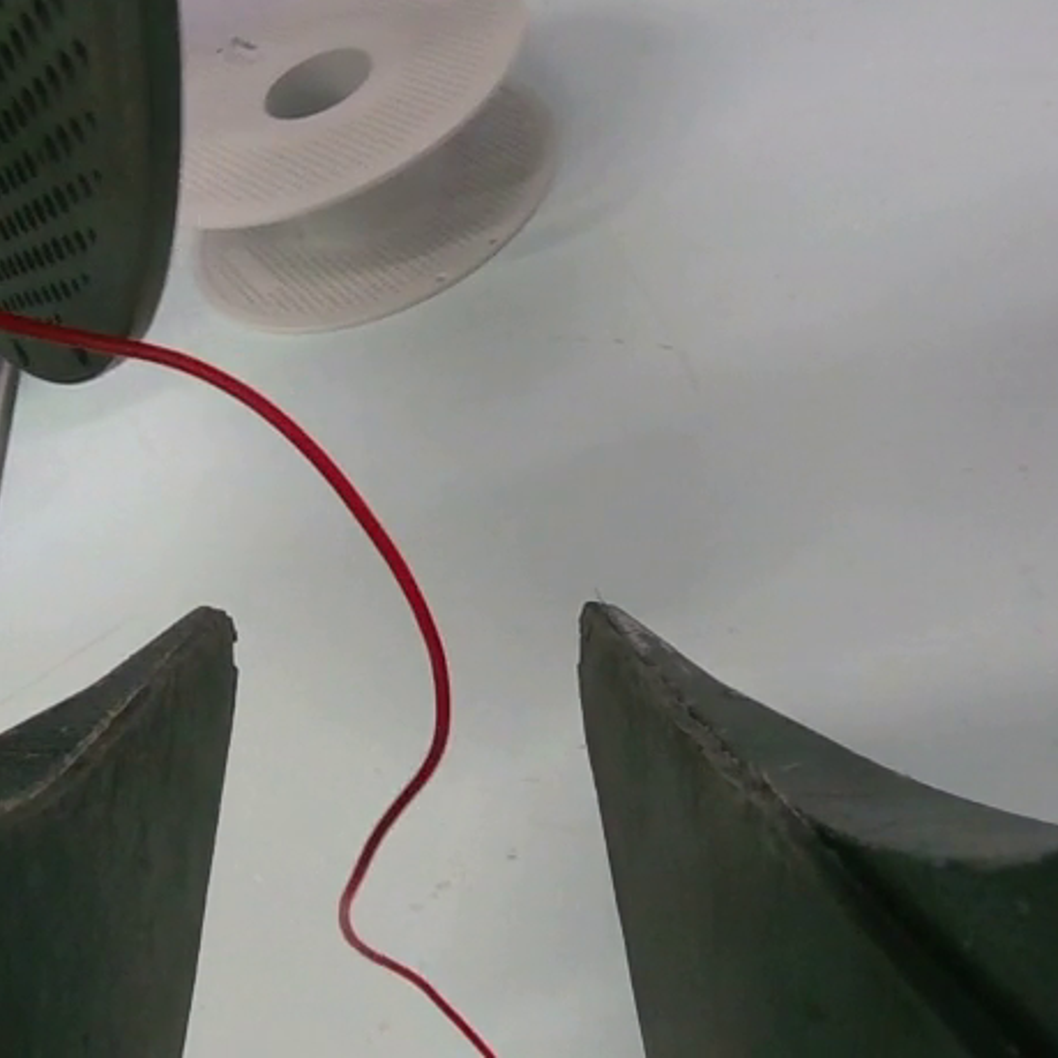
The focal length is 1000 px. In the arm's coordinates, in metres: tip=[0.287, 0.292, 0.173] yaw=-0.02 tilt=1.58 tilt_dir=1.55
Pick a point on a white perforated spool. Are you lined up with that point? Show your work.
White perforated spool: pixel (323, 273)
Where the gripper would land if it went straight down: (405, 622)
Gap right in the picture: about -0.091 m
Gap up in the picture: about 0.310 m
Picture right, in the arm's axes = (cos(yaw), sin(yaw)) = (cos(-0.02), sin(-0.02)) = (1.000, -0.020)
Picture up, in the arm's axes = (-sin(yaw), cos(yaw)) = (0.020, 1.000)
Move = gap right * picture right + gap up * picture up = -0.091 * (1.000, -0.020) + 0.310 * (0.020, 1.000) = (-0.085, 0.312) m
New position = tip + move = (0.287, 0.292) + (-0.085, 0.312) = (0.202, 0.604) m
Distance to move = sqrt((-0.085)^2 + 0.312^2) = 0.323 m
Lined up (within 0.02 m)? 0.323 >= 0.02, so no
